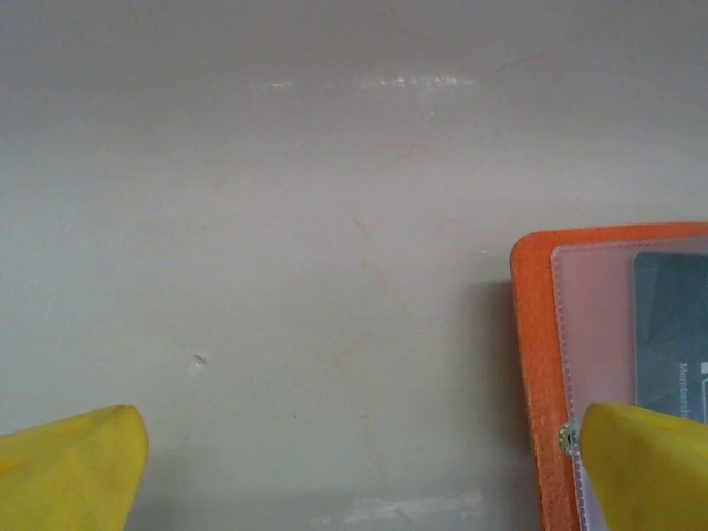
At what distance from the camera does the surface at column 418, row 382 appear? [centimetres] Somewhere near 12.7 cm.
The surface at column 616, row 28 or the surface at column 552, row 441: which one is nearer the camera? It's the surface at column 552, row 441.
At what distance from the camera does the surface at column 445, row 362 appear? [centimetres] It's about 12.7 cm away.
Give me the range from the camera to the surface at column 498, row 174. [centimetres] Close to 13.2 cm.
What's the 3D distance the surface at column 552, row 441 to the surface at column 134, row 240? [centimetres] Looks like 12.4 cm.
